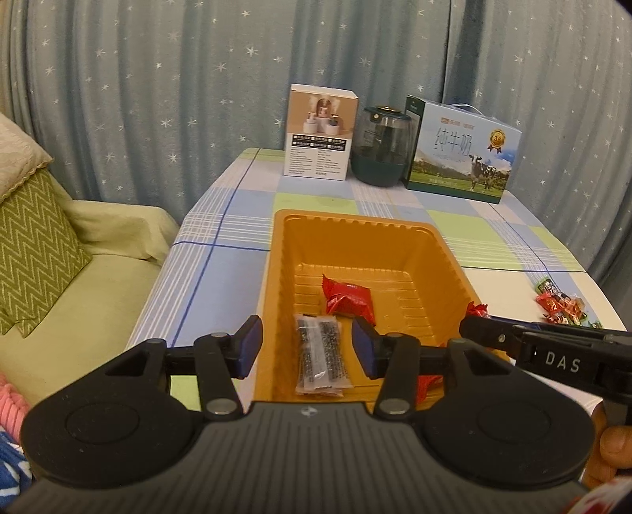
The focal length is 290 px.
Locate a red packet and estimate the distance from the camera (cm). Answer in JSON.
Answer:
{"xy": [350, 299], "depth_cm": 30.0}

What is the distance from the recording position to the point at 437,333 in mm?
303

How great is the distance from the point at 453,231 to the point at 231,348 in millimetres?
507

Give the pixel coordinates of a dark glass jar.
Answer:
(381,148)

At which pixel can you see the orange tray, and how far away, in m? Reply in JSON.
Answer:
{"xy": [348, 220], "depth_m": 0.365}

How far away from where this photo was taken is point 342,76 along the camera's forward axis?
2.335ft

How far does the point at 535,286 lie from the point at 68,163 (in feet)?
4.63

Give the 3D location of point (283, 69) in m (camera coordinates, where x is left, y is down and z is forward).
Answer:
(0.068, -0.476, 0.672)

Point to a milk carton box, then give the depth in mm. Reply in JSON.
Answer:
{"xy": [462, 158], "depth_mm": 587}

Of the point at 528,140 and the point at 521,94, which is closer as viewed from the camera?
the point at 521,94

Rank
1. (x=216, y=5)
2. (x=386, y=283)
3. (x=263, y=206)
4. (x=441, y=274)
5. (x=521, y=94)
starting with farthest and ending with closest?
(x=521, y=94)
(x=216, y=5)
(x=263, y=206)
(x=386, y=283)
(x=441, y=274)

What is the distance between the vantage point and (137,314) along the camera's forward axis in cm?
67.1

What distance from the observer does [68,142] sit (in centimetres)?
75.9

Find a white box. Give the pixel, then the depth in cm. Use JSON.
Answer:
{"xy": [320, 137], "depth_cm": 57.0}

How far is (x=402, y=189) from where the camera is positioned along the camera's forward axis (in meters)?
0.63

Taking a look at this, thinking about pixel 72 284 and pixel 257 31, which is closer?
pixel 257 31

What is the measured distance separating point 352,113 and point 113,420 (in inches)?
23.67

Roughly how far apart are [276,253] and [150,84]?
762 millimetres

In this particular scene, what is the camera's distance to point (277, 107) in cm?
73.6

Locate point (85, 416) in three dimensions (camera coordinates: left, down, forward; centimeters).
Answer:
(5.2, 3.8, 4.5)

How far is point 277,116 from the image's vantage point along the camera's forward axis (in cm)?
75.3

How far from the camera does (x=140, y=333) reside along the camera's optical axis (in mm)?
268

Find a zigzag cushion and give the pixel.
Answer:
[36, 245]
